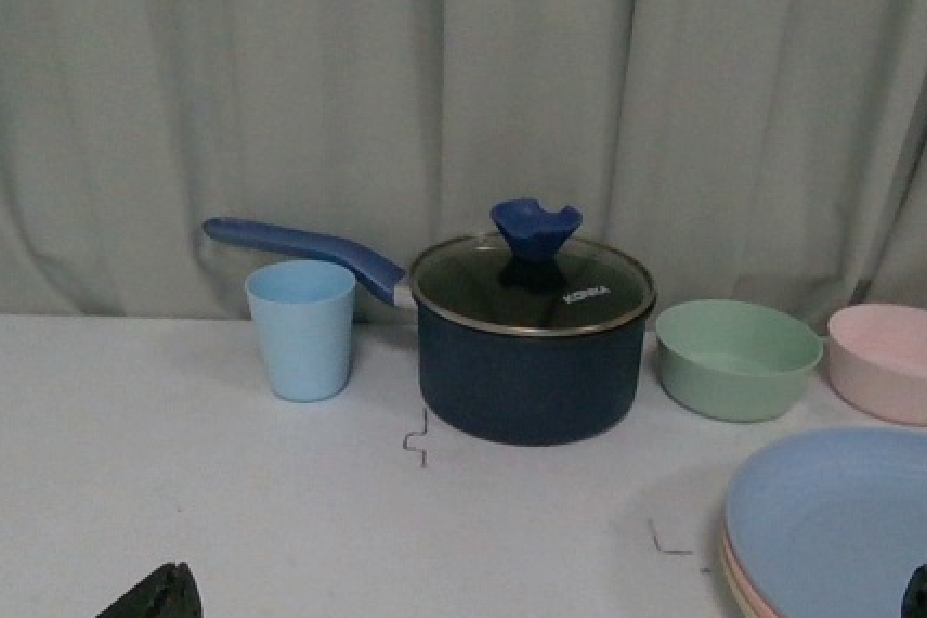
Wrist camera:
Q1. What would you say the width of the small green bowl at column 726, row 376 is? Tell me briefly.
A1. About 110 millimeters across.

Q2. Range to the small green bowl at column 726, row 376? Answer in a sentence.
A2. I'd say 587 millimeters.

